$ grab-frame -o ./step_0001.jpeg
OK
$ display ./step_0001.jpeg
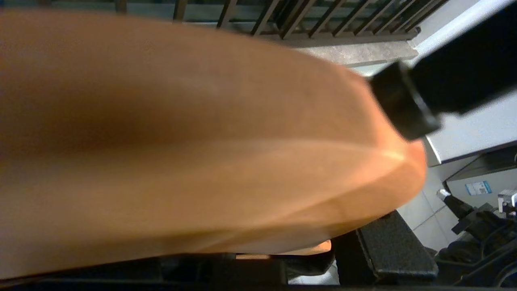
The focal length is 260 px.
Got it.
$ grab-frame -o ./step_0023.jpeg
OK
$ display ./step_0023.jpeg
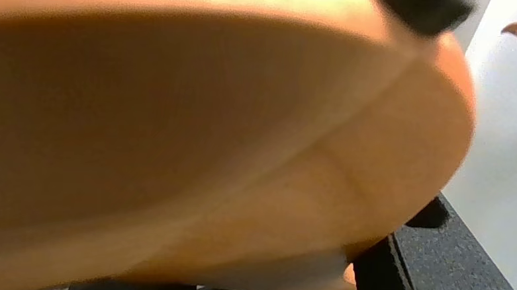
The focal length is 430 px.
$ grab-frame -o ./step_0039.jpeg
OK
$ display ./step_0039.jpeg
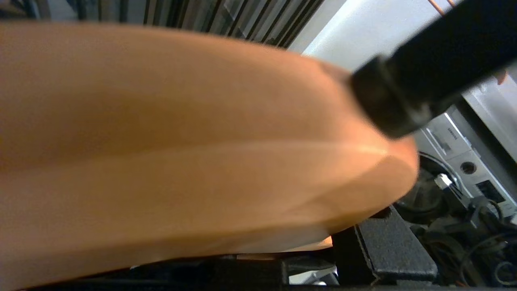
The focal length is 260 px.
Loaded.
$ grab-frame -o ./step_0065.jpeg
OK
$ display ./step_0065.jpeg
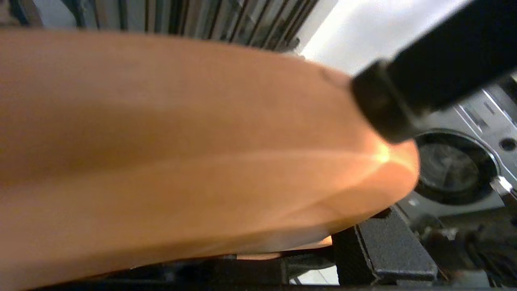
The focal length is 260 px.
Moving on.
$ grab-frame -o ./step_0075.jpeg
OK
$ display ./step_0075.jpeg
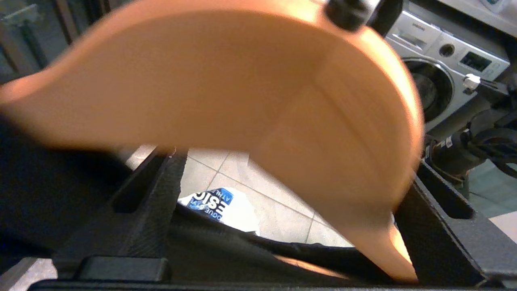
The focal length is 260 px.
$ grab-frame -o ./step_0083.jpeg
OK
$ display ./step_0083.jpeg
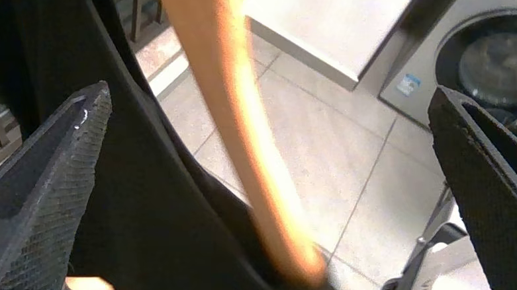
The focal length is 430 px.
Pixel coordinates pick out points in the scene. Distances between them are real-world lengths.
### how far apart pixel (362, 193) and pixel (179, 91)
Somewhere around 0.82 metres.

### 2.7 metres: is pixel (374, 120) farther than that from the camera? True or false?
false

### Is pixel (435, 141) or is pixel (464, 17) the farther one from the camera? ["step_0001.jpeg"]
pixel (435, 141)

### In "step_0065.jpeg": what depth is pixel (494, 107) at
I'd say 1.03 metres.

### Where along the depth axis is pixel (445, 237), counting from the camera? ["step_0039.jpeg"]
0.50 metres.

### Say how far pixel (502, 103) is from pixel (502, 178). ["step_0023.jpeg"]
About 0.27 metres apart.

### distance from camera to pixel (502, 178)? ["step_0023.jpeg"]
It's about 1.58 metres away.

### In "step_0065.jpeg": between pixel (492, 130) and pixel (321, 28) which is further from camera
I think pixel (321, 28).

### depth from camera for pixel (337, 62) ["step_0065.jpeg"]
1.48 metres from the camera.

